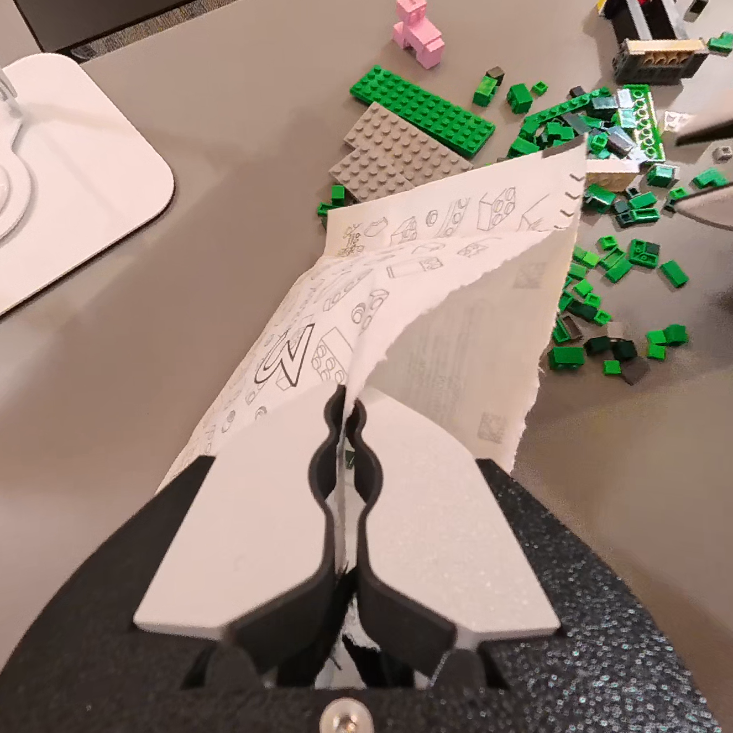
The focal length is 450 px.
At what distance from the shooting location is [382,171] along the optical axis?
11.73 inches

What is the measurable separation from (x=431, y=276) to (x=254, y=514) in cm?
10.0

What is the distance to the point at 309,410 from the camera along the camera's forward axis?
109mm

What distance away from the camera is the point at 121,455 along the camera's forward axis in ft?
0.746

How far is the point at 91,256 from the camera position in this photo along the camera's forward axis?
27.1 centimetres

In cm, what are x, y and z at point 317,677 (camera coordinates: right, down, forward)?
(-2.3, 14.6, 19.2)

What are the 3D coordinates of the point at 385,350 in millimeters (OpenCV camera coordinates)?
(5, -4, 131)

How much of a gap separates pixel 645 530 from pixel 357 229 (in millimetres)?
211

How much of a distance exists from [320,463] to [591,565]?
0.054 m

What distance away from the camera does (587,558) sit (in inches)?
2.88

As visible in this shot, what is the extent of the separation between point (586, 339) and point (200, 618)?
0.263 meters

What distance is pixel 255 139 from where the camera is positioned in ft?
1.028

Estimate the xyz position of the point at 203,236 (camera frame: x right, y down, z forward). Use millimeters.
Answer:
(-102, -79, 282)

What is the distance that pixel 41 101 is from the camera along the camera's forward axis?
311 mm

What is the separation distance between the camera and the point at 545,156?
6.44 inches

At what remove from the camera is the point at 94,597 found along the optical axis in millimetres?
61

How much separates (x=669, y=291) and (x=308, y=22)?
0.312m
